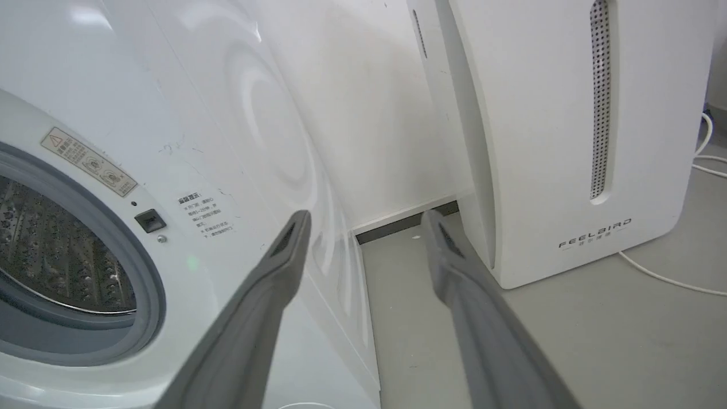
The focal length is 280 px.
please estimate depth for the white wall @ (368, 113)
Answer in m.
Approx. 0.741 m.
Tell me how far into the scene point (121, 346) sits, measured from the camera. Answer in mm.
Approx. 365 mm.
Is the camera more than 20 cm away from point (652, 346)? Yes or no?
Yes.
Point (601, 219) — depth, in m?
Approx. 0.515 m.
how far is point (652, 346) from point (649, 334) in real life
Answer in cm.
Approx. 2.2 cm.
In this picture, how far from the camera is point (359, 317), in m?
Approx. 0.556 m.
